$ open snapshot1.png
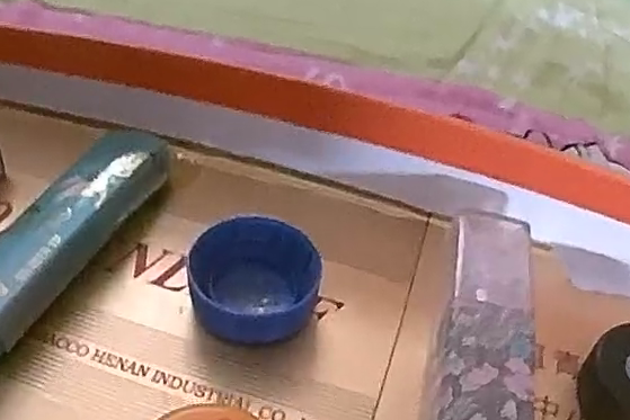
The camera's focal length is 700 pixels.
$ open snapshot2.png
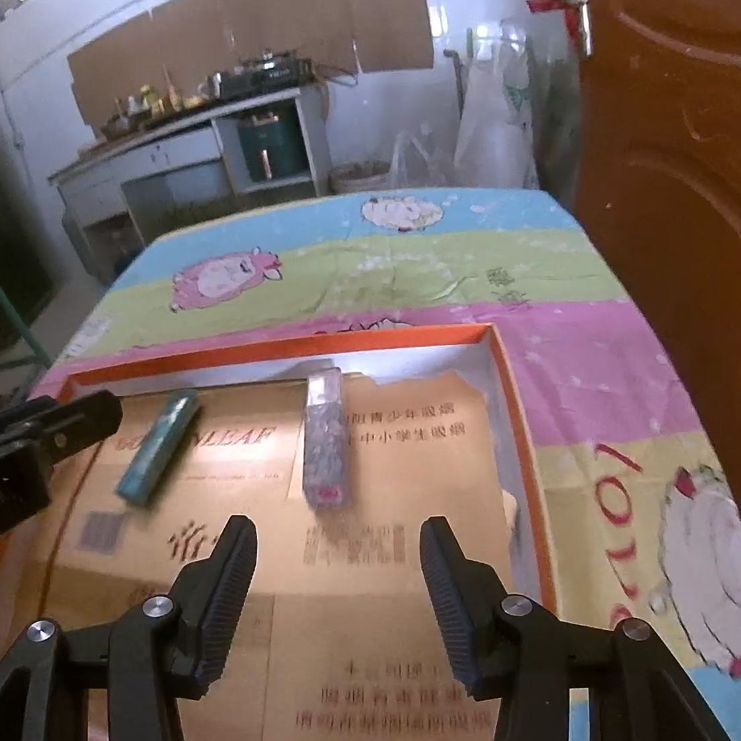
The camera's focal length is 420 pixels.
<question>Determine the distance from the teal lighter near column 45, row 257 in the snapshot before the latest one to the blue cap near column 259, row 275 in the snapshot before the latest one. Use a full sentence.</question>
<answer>Measured point to point, the teal lighter near column 45, row 257 in the snapshot before the latest one and the blue cap near column 259, row 275 in the snapshot before the latest one are 50 mm apart.</answer>
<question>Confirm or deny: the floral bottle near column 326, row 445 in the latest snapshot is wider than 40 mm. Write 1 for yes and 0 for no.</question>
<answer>0</answer>
